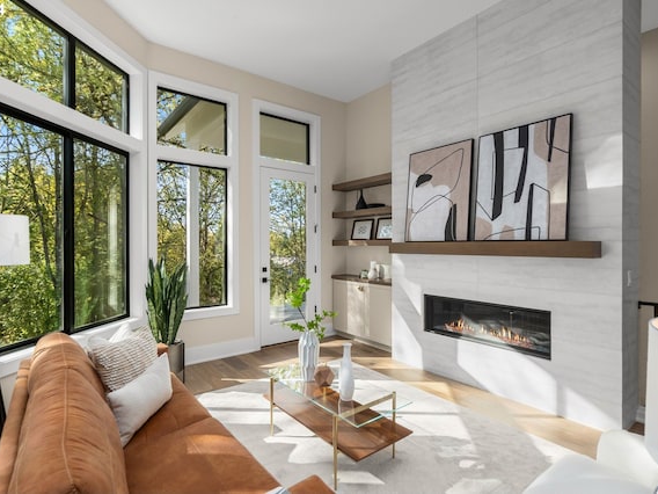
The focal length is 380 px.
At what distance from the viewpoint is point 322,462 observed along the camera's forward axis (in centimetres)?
220

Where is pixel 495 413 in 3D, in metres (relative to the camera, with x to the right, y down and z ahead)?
(1.27, 1.27, 2.89)

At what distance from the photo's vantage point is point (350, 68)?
4423 millimetres

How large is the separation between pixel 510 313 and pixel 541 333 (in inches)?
10.8

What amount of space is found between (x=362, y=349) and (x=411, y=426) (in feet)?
6.42

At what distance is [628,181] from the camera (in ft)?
8.60

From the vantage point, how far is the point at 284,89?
15.7 feet

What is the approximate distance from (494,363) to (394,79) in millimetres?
3077

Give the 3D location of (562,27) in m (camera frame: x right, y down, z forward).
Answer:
(1.75, -1.65, 2.84)

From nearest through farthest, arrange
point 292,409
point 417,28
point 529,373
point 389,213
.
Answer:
point 292,409 < point 529,373 < point 417,28 < point 389,213

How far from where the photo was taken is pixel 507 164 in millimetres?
3106

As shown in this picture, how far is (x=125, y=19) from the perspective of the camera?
11.1 ft

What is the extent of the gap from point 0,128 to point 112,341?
162 cm

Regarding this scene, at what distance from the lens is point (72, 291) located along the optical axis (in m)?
2.97

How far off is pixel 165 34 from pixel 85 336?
2892mm

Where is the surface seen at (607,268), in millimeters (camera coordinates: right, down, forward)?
(1930, 149, 2630)

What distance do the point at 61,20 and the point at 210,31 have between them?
1.26 metres

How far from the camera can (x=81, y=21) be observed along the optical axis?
113 inches

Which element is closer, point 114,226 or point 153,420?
point 153,420

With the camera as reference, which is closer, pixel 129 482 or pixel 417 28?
pixel 129 482

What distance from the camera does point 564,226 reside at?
9.02 feet

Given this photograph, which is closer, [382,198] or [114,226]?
[114,226]

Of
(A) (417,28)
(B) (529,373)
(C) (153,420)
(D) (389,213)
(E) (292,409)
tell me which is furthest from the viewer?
(D) (389,213)
